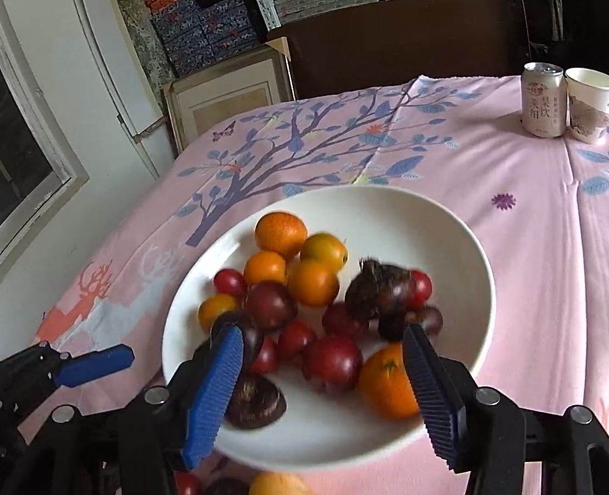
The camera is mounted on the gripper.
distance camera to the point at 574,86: 27.5 centimeters
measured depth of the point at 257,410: 19.6 centimeters
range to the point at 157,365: 28.8 centimeters
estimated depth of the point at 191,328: 27.9 centimeters
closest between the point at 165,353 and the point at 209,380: the point at 209,380
